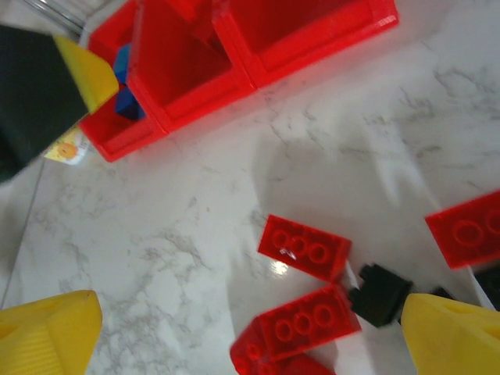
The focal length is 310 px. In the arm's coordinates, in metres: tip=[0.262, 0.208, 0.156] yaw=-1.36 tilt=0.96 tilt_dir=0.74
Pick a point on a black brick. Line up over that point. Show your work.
Black brick: at (380, 293)
Spot straight below the gripper: (365, 307)
Gap right in the picture ≈ 0.010 m
Gap up in the picture ≈ 0.007 m
Picture right, in the arm's axes = (cos(yaw), sin(yaw)) = (cos(-1.36), sin(-1.36)) = (0.209, -0.978)
Picture up, in the arm's axes = (-sin(yaw), cos(yaw)) = (0.978, 0.209)
Move = gap right × picture right + gap up × picture up = 0.010 × (0.209, -0.978) + 0.007 × (0.978, 0.209) = (0.009, -0.008) m
New position = tip + move = (0.262, 0.208) + (0.009, -0.008) = (0.271, 0.200) m
Length of the move = √(0.009² + (-0.008)²) = 0.012 m
Already lined up (within 0.02 m)? 0.012 < 0.02, so yes
